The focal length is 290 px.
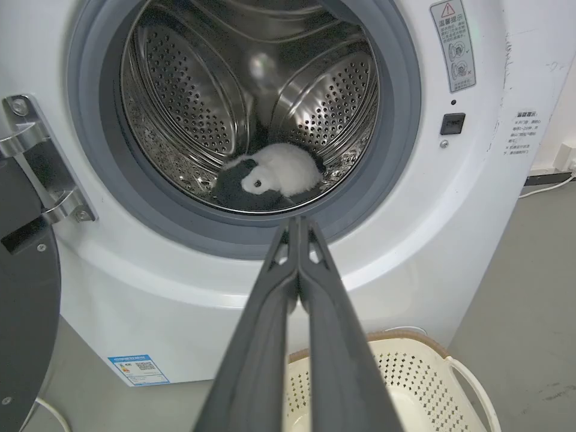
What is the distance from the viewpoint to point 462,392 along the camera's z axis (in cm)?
39.9

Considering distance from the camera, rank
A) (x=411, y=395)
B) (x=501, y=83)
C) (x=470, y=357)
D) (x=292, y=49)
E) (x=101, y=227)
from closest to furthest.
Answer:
(x=501, y=83)
(x=101, y=227)
(x=411, y=395)
(x=470, y=357)
(x=292, y=49)

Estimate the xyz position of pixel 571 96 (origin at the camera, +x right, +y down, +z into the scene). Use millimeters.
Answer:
(861, -367, 812)

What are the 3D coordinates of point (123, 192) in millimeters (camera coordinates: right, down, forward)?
(-190, -27, 350)

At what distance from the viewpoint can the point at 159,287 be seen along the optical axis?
0.423 m

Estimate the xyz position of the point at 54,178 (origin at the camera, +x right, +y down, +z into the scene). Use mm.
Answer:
(-254, -41, 331)

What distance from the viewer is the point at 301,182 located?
0.576 m

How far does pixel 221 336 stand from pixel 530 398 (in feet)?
1.915

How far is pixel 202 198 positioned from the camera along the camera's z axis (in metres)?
0.470

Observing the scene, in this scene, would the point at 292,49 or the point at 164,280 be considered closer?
the point at 164,280

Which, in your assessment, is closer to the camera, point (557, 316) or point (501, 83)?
point (501, 83)

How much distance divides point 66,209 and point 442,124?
42.0cm

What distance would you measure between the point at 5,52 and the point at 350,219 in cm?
38.0

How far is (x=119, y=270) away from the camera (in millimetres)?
404

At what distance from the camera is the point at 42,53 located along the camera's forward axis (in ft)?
0.884

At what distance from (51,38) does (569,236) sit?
1195mm

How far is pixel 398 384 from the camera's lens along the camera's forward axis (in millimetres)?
504

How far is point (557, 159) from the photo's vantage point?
927mm

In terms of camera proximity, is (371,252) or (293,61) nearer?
(371,252)

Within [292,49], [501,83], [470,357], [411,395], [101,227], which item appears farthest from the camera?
[292,49]

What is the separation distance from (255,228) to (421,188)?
23.3 cm

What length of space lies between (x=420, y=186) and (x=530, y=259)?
0.663 metres

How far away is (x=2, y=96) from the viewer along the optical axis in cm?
28.7
